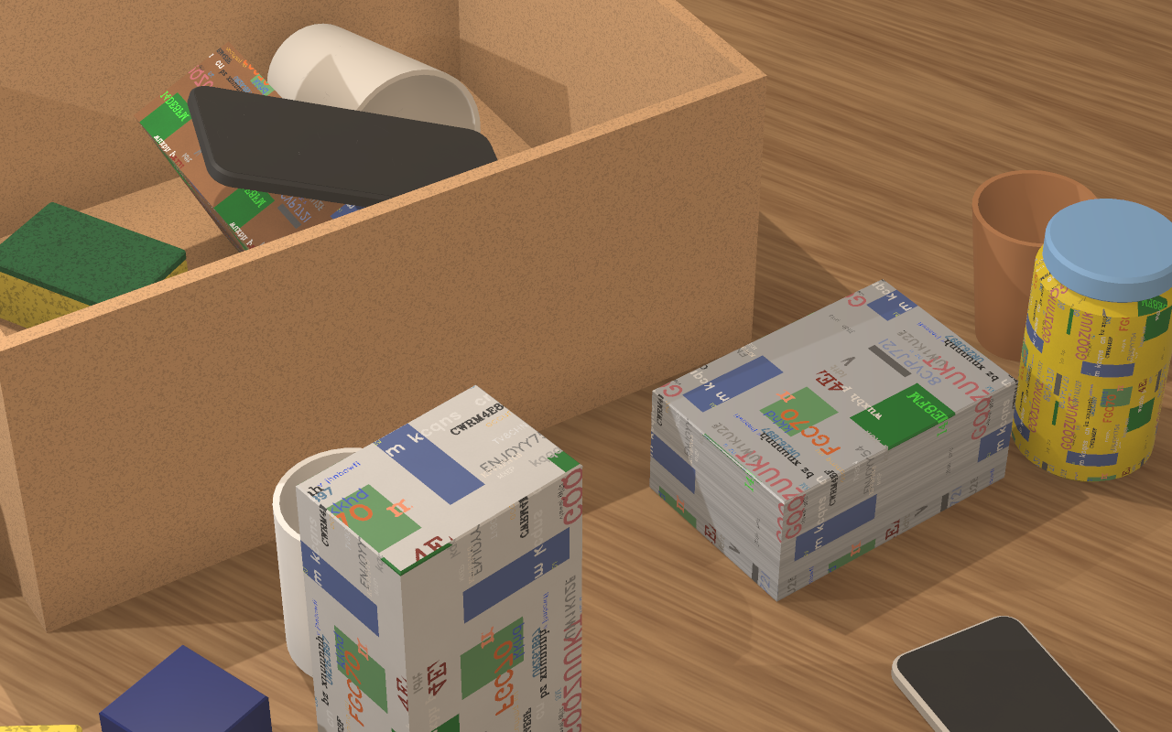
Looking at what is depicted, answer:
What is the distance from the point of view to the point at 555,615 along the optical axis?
1088 mm

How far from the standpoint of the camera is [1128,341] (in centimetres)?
122.8

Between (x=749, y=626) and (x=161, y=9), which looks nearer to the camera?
(x=749, y=626)

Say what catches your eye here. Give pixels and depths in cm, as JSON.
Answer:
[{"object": "phone", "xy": [325, 148], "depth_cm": 126.5}, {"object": "sponge", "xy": [76, 264], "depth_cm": 135.4}]

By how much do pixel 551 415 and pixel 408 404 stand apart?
0.092 meters

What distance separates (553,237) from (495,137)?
27.8 centimetres

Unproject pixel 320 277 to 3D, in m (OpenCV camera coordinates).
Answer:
(-0.121, -0.040, 1.179)

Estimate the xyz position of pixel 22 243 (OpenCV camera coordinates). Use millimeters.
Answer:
(-296, -64, 1368)

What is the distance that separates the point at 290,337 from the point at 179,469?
0.266 ft

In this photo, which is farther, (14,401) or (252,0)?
(252,0)

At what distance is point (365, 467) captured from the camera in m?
1.044

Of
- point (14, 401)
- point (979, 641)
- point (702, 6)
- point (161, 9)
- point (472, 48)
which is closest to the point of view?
point (14, 401)

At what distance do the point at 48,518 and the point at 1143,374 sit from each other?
518mm

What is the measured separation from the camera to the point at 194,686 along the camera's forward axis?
1.117m

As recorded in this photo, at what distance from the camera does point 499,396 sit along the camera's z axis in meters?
1.290

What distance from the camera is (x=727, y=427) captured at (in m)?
1.227

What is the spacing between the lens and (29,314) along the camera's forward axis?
1.366m

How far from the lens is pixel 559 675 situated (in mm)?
1114
